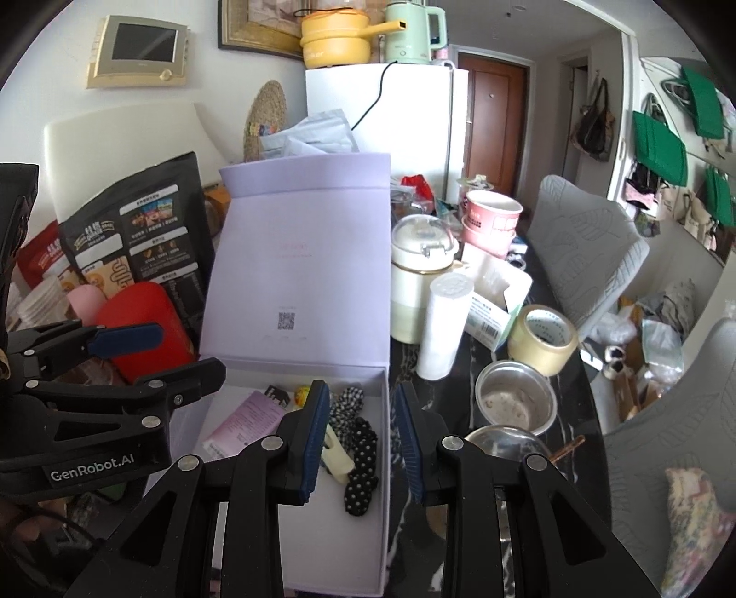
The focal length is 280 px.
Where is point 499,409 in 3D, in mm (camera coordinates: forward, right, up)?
(293, 163, -113)

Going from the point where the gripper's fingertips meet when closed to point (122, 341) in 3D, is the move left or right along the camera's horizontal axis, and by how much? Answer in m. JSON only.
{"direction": "left", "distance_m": 0.150}

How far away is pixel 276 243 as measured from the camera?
1.053 feet

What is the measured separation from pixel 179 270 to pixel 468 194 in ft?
1.321

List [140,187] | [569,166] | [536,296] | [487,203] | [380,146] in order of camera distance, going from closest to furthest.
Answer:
[140,187] < [487,203] < [536,296] < [380,146] < [569,166]

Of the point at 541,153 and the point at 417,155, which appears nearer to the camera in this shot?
the point at 417,155

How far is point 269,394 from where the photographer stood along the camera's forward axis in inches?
11.71

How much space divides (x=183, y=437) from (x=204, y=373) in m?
0.194

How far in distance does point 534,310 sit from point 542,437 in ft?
0.597

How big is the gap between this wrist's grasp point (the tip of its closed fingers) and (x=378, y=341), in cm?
15.9

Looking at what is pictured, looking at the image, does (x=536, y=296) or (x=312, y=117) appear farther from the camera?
(x=536, y=296)

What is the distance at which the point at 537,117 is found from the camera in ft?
6.937

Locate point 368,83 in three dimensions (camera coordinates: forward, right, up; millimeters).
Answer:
(627, 20, 671)

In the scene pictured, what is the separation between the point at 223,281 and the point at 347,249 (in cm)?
15.5

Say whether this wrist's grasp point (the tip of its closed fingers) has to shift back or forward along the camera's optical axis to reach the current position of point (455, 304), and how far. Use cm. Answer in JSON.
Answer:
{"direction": "forward", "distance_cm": 13.3}

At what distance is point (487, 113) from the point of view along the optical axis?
253.8 cm

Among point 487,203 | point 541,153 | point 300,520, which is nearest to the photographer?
point 300,520

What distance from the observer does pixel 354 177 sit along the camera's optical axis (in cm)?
32.1

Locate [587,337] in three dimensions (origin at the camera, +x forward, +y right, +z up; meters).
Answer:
(0.435, 0.453, -0.047)

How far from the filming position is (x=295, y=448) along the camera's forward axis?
7.7cm

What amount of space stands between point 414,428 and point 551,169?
317.7cm

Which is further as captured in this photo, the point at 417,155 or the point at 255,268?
the point at 417,155

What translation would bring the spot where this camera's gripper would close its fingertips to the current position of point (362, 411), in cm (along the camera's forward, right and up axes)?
(17.1, -0.1, -7.2)

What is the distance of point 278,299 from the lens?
0.994 ft

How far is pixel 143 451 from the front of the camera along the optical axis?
64 millimetres

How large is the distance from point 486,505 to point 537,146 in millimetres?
3493

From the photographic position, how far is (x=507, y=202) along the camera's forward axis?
1.157 feet
